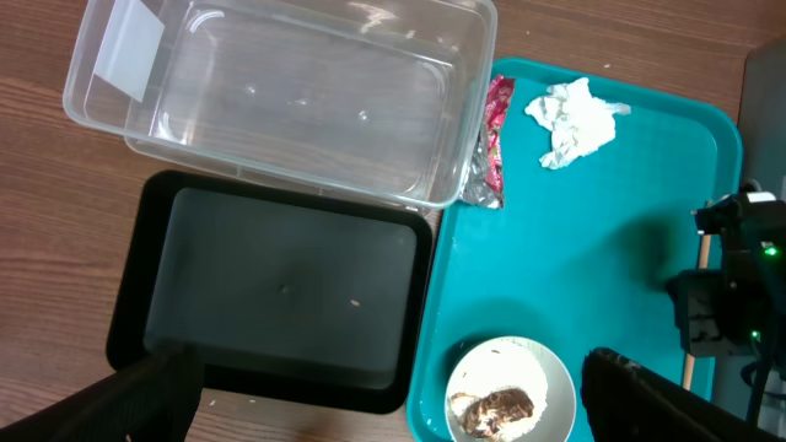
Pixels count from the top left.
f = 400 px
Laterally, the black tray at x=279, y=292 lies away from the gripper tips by 11.4 centimeters to the left.
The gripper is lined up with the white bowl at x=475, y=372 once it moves 8.0 centimeters to the right and 23.2 centimeters down.
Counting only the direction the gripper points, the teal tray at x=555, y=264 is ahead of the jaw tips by 28.5 centimeters.
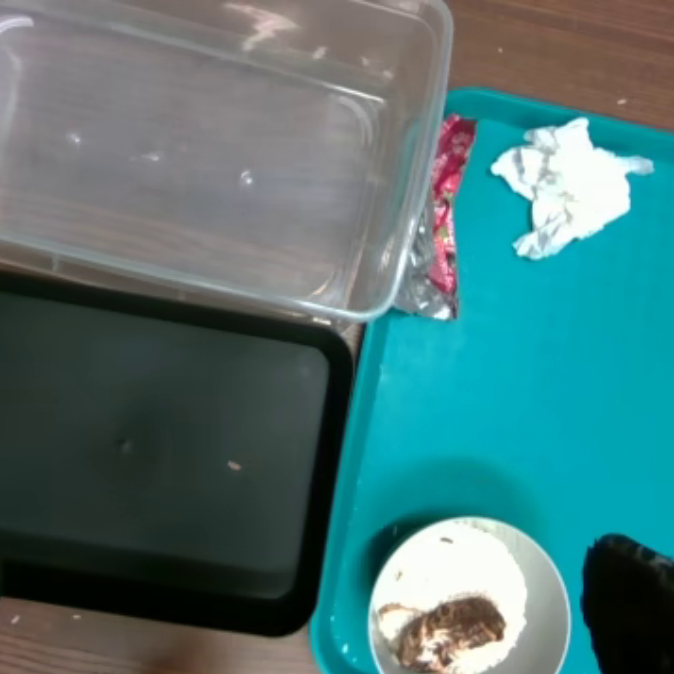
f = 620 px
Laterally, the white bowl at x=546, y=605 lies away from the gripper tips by 15.7 centimeters to the right.
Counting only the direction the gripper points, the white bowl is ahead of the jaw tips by 19.8 centimeters.
